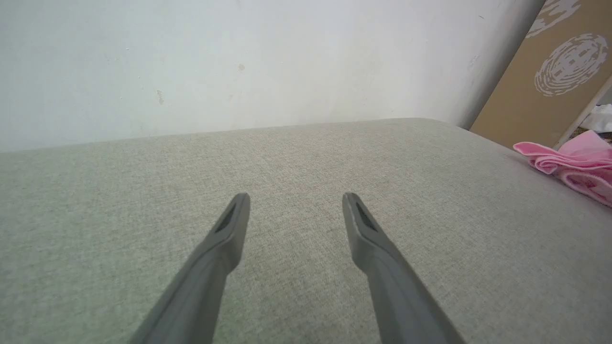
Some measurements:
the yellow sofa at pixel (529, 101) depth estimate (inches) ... not visible
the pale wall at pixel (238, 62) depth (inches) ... 15.0
